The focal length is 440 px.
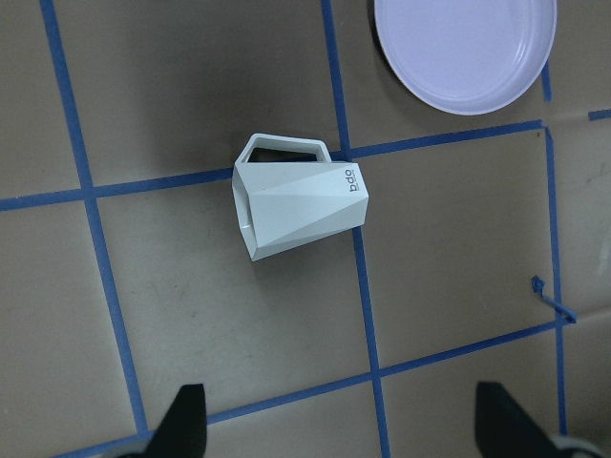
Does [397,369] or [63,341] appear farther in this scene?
[397,369]

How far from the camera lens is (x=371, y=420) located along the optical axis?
1.585ft

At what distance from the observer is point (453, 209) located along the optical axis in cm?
47.7

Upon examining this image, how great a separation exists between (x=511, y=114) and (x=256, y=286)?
32.9cm

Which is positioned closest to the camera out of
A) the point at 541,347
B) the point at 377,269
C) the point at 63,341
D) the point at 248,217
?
the point at 248,217

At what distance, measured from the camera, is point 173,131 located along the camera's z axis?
1.293ft

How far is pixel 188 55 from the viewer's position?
390 millimetres

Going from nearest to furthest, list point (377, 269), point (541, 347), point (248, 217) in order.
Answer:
point (248, 217)
point (377, 269)
point (541, 347)

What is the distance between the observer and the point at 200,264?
0.41 metres

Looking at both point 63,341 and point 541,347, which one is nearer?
point 63,341

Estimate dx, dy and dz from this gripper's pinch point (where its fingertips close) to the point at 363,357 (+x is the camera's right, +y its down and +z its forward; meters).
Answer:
(0.046, 0.077, 0.311)

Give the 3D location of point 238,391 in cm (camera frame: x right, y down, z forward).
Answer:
(-6.9, 16.0, 43.9)

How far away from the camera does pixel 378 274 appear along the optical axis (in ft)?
1.52

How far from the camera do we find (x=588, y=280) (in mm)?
536

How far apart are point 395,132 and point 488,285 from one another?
205 millimetres

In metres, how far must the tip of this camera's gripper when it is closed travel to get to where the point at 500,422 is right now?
0.06

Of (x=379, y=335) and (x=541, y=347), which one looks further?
(x=541, y=347)

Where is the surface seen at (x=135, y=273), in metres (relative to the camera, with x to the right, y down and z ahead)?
(-0.156, 0.039, 0.401)

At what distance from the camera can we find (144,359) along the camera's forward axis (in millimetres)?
412

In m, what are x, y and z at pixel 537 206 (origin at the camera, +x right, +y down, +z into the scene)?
(0.262, -0.028, 0.504)

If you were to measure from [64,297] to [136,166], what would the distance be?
5.17 inches

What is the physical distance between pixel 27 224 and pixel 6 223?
0.02 m

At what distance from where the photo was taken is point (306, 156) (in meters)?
0.43

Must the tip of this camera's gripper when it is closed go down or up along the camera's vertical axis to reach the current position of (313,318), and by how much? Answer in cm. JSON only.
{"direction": "down", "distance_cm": 3.2}

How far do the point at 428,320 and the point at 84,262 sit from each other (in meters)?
0.35

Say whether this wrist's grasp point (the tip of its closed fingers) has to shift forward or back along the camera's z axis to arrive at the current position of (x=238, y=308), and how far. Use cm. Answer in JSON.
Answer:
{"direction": "forward", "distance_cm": 26.9}

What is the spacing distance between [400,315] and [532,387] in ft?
0.68
